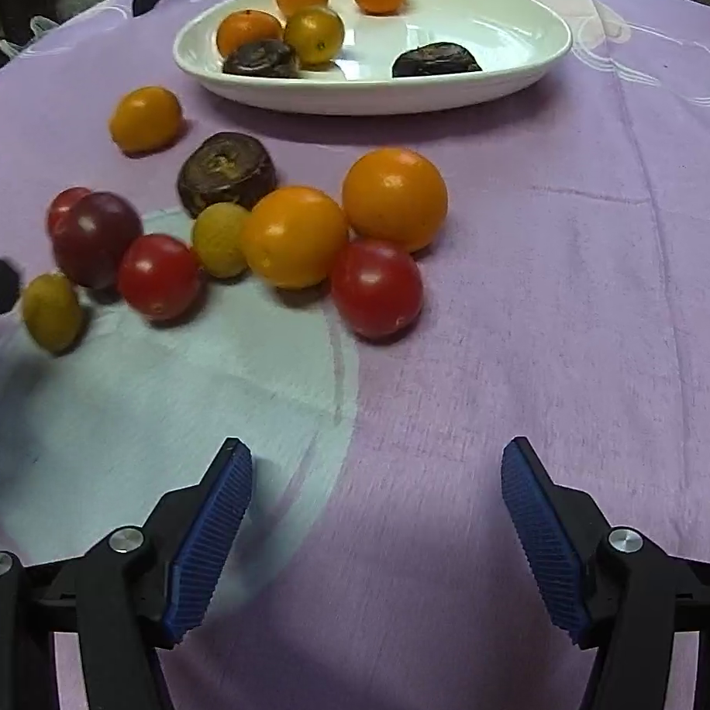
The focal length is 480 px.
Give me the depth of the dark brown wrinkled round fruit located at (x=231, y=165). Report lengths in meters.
The distance between the lens and the dark brown wrinkled round fruit located at (x=231, y=165) is 0.182 m.

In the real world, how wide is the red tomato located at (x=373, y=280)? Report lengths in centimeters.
The width across the red tomato located at (x=373, y=280) works out to 2.7 cm.

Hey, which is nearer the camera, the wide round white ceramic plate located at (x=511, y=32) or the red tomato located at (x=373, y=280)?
Of the wide round white ceramic plate located at (x=511, y=32) and the red tomato located at (x=373, y=280), the lower depth value goes to the red tomato.

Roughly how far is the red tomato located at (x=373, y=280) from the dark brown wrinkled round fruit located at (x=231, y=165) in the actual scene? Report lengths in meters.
Measured in 3D, the distance from the red tomato located at (x=373, y=280) to the dark brown wrinkled round fruit located at (x=231, y=165) is 0.089 m.

